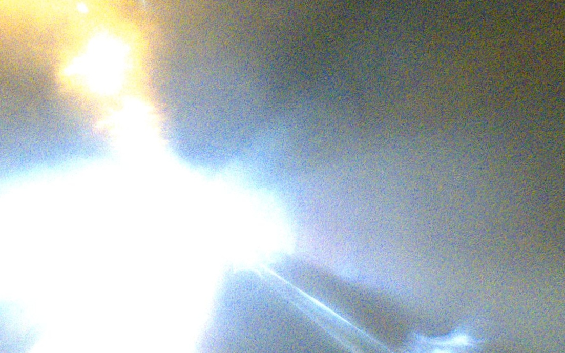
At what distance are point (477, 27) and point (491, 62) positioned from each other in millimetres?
509

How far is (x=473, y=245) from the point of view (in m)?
11.0

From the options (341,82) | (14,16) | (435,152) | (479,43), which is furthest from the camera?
(341,82)

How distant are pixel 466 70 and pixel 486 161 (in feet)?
3.72

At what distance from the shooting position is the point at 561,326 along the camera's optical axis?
801 centimetres

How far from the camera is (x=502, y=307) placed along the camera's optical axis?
9.40 m

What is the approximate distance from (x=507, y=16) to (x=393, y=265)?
615 centimetres

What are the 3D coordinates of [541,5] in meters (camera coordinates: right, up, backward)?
(2.59, 1.63, -8.65)

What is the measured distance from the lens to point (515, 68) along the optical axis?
9389 mm

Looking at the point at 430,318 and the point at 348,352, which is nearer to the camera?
the point at 348,352

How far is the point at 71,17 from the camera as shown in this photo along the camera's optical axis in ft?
49.1

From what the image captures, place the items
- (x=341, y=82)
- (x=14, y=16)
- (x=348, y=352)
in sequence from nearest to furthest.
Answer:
(x=348, y=352) → (x=14, y=16) → (x=341, y=82)

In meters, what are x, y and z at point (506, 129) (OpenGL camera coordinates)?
(2.58, 0.51, -9.85)

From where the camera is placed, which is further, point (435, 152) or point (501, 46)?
point (435, 152)

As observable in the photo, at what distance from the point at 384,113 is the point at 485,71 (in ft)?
17.1

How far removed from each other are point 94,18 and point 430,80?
6372mm

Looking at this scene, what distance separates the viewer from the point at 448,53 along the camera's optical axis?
11.4m

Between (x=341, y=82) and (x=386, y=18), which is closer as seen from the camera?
(x=386, y=18)

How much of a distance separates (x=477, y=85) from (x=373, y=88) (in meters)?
5.31

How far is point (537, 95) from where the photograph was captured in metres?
9.00

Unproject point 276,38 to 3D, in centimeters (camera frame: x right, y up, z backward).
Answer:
(-12, 272, -1722)

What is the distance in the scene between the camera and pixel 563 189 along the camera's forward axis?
8426 millimetres

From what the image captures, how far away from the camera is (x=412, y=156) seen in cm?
1300
